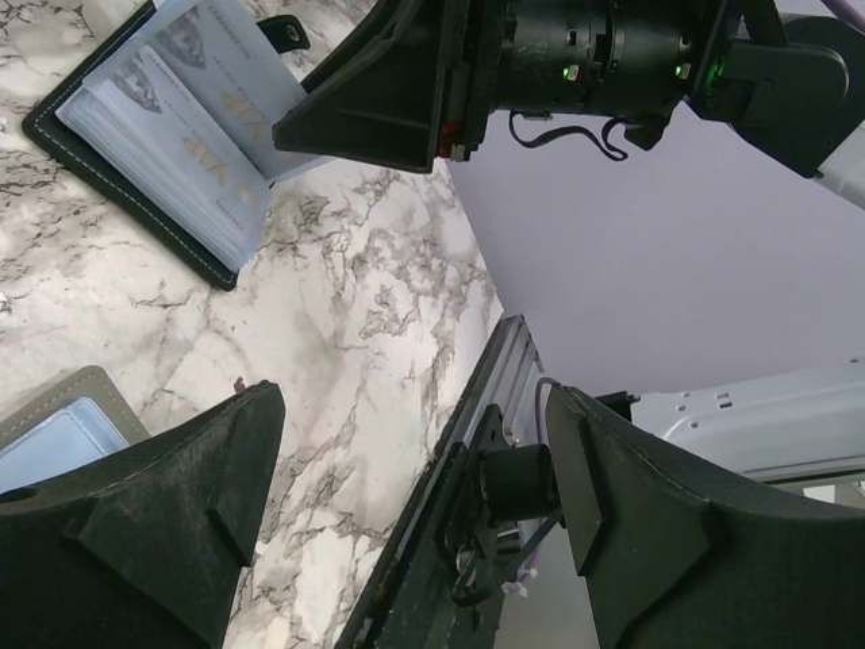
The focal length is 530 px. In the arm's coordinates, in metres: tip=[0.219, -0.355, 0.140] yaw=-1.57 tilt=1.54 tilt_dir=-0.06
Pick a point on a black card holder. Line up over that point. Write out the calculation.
Black card holder: pixel (43, 127)
Going straight down, the gripper lands at: (127, 478)
Error right in the image ≈ -0.085 m
Error up in the image ≈ 0.106 m
Image right, in the arm's axes = (cos(yaw), sin(yaw)) = (cos(-1.57), sin(-1.57)) = (0.001, -1.000)
Image up, in the arm's axes = (-sin(yaw), cos(yaw)) = (1.000, 0.001)
Move = error right × image right + error up × image up = -0.085 × (0.001, -1.000) + 0.106 × (1.000, 0.001) = (0.106, 0.085) m
Target = tip + move = (0.219, -0.355) + (0.106, 0.085) = (0.325, -0.270) m
Length of the move = √(0.106² + 0.085²) = 0.136 m
Lined up before the move (within 0.02 m)? 0.136 ≥ 0.02, so no
